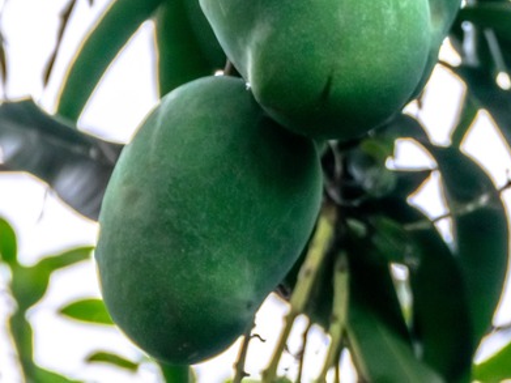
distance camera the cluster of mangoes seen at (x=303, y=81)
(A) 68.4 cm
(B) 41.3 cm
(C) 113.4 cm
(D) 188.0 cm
A
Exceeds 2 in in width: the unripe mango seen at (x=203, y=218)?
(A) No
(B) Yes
B
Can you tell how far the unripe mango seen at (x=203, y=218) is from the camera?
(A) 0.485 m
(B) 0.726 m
B
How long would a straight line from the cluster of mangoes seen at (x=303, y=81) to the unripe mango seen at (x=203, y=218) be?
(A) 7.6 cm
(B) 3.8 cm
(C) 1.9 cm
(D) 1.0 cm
A
